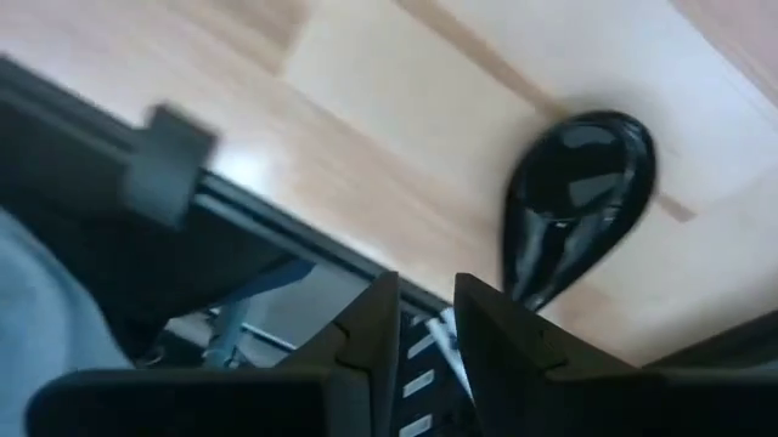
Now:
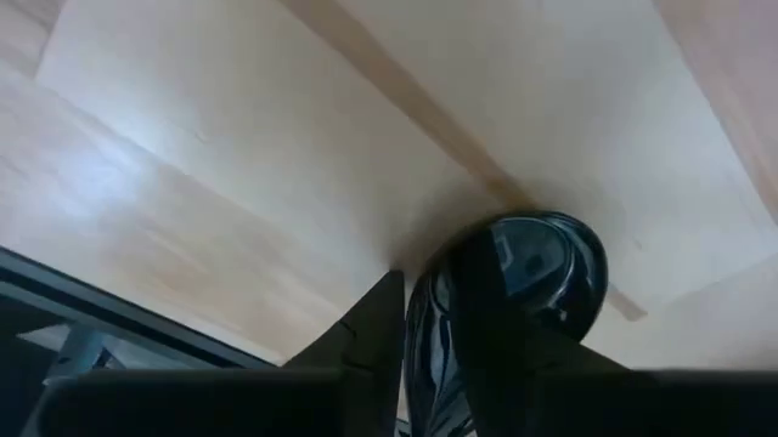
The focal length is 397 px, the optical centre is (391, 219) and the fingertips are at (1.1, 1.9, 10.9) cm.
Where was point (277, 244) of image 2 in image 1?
[407, 177]
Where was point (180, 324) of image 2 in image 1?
[342, 245]
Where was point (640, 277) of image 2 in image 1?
[684, 180]
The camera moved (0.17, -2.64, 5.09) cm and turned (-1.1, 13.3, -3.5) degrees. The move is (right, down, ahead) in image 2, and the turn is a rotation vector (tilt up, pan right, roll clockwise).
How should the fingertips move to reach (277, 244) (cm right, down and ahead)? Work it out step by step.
In image 1: (407, 177)
Lens distortion: small
With the camera's turn undone = (407, 177) rotated by (1.1, -13.3, 3.5) degrees = (317, 167)
Shift in y = 167 − 244 = -77 px
Pixels from centre = 167 − 219 = -52 px
Depth = (focal length × move down − pixels from centre × move ahead) ÷ shift = (397 × (-2.64) − (-52) × 5.09) ÷ (-77) = (-1048.08 − (-264.68)) ÷ (-77) = -783.4 ÷ (-77) = 10.2 cm
Right of the camera = (x − centre x) × depth ÷ focal length = (277 − 391) × 10.2 ÷ 397 = -2.9 cm
Down from the camera = (y − centre y) × depth ÷ focal length = (244 − 219) × 10.2 ÷ 397 = 0.6 cm
Offset = (right, down, depth) − fingertips = (-2.9, 0.6, 10.2) − (1.1, 1.9, 10.9) = (-4.0, -1.3, -0.7) cm
Between the fingers? maybe
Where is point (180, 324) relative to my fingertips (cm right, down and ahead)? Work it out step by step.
In image 1: (342, 245)
Lens distortion: small
With the camera's turn undone = (342, 245) rotated by (1.1, -13.3, 3.5) degrees = (243, 232)
Shift in y = 232 − 324 = -92 px
Pixels from centre = 232 − 219 = 13 px
Depth = (focal length × move down − pixels from centre × move ahead) ÷ shift = (397 × (-2.64) − 13 × 5.09) ÷ (-92) = (-1048.08 − 66.17) ÷ (-92) = -1114.25 ÷ (-92) = 12.1 cm
Right of the camera = (x − centre x) × depth ÷ focal length = (180 − 391) × 12.1 ÷ 397 = -6.4 cm
Down from the camera = (y − centre y) × depth ÷ focal length = (324 − 219) × 12.1 ÷ 397 = 3.2 cm
Offset = (right, down, depth) − fingertips = (-6.4, 3.2, 12.1) − (1.1, 1.9, 10.9) = (-7.5, 1.3, 1.2) cm
Between the fingers? no
